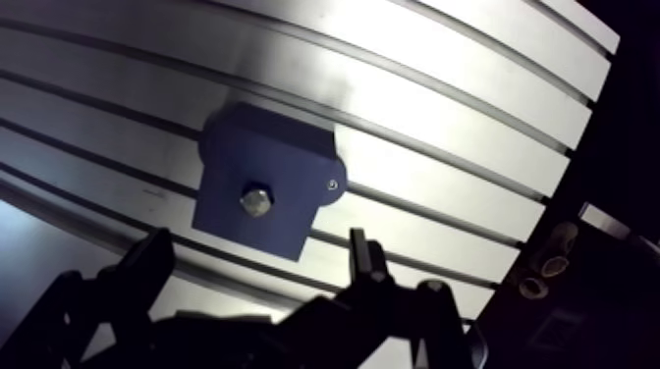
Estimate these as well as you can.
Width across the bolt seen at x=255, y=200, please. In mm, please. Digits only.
17
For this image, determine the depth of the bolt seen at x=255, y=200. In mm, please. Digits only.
217
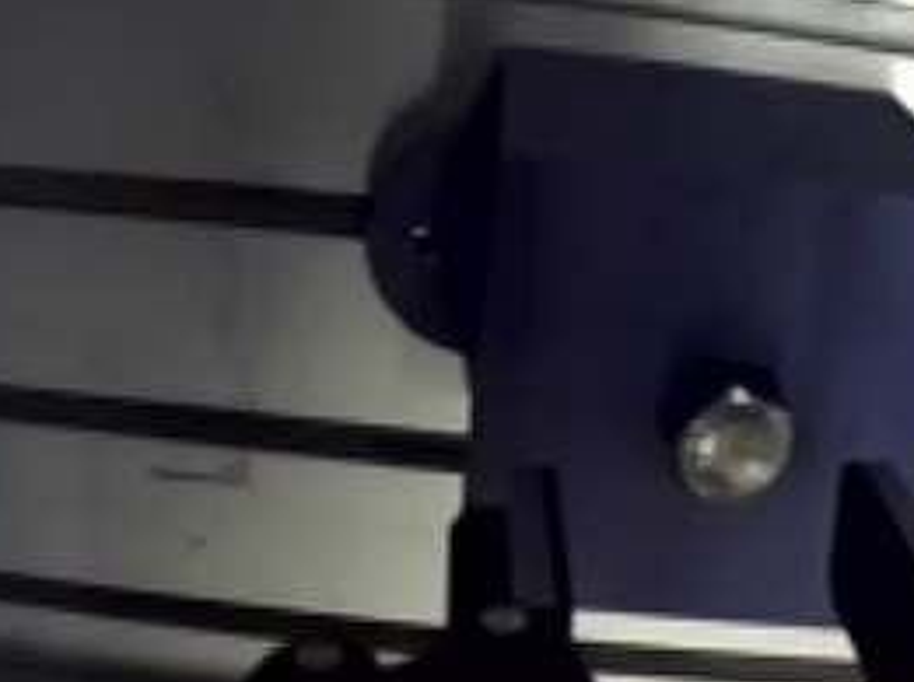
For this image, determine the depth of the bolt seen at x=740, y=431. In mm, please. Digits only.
187
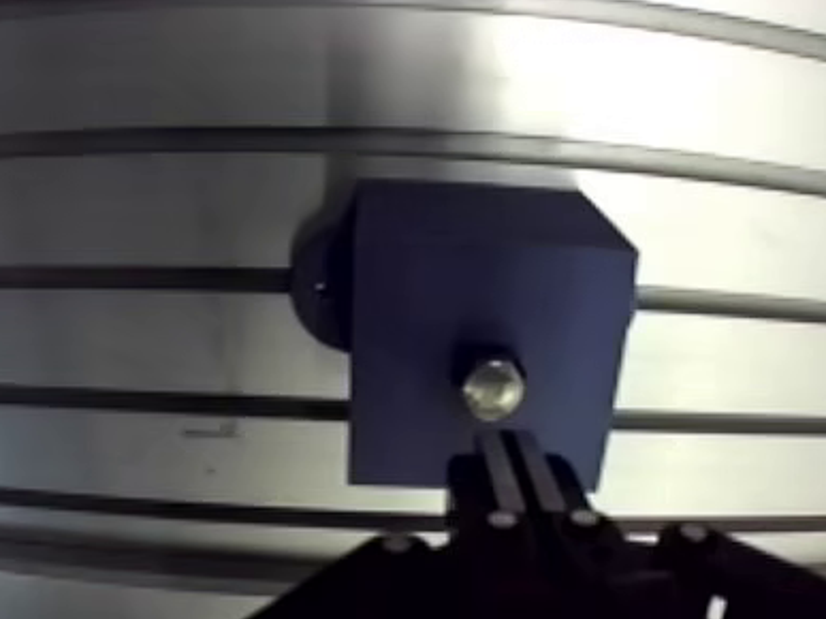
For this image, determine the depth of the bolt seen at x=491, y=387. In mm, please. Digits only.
211
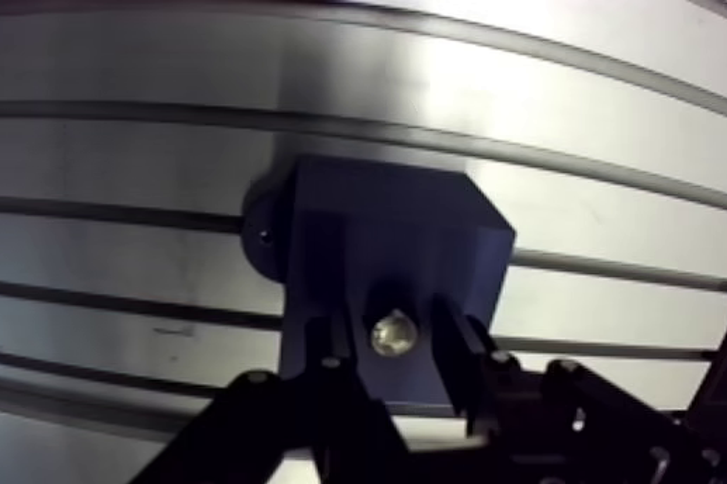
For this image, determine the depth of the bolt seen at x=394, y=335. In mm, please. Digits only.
176
